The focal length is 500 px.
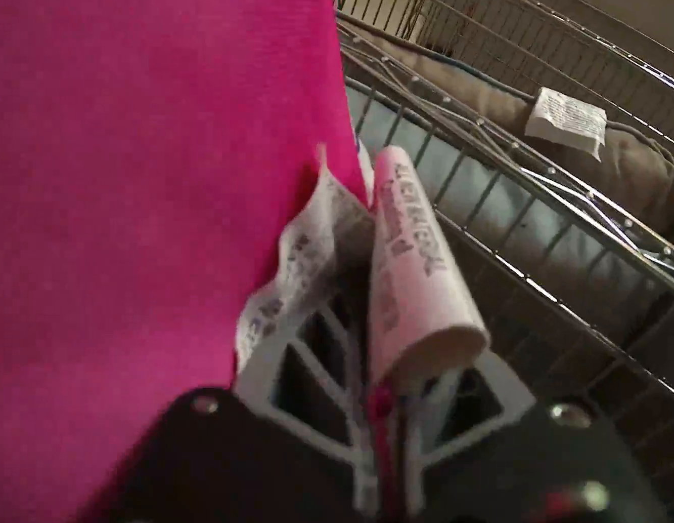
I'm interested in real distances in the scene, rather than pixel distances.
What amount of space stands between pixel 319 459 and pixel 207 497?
0.02 meters

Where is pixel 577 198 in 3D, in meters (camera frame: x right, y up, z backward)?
(0.105, 0.025, -0.203)

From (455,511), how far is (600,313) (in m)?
0.21

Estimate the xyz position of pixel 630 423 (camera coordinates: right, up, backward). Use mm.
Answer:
(152, -89, -246)

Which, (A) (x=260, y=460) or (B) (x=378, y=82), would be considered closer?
(A) (x=260, y=460)

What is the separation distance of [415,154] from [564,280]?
0.325 feet

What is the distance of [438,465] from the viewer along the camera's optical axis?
7.1cm

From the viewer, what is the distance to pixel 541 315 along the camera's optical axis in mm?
249

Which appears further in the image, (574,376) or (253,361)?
(574,376)

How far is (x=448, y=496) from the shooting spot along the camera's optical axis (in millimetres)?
65

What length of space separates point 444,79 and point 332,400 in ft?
1.06

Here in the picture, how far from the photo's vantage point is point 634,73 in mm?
497

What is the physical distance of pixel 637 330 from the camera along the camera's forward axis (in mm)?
234

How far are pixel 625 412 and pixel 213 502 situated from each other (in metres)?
0.25

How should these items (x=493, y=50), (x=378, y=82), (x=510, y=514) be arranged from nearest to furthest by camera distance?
1. (x=510, y=514)
2. (x=378, y=82)
3. (x=493, y=50)

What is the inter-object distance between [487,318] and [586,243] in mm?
70

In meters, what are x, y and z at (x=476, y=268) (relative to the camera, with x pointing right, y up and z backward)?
(0.074, -0.005, -0.262)

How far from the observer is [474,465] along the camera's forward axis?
6.9cm

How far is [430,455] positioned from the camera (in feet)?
0.24

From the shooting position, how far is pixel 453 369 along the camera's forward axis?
85 mm

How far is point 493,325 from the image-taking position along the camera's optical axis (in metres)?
0.27

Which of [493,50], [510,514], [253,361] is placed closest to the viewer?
[510,514]
